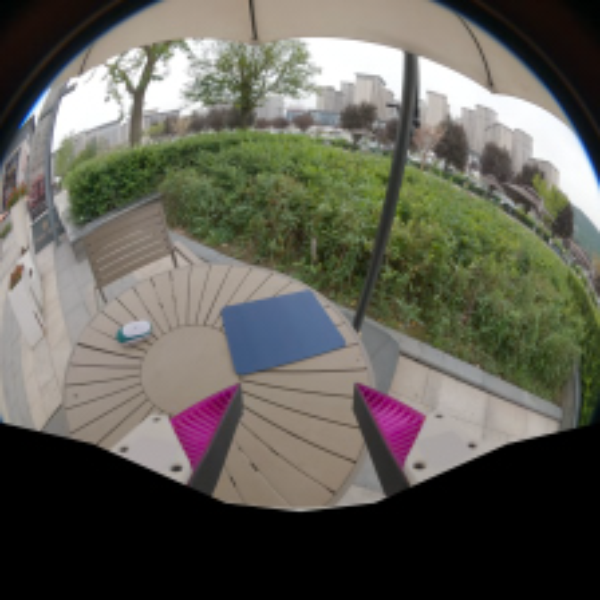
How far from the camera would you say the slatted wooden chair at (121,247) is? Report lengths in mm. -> 861 mm
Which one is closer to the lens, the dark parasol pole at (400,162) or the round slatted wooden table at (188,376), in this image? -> The round slatted wooden table
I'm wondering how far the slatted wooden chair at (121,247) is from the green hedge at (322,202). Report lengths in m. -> 1.438 m
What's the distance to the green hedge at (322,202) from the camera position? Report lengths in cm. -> 172.0 cm
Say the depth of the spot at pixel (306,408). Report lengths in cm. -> 40.1 cm
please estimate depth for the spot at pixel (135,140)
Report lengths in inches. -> 106.7 in
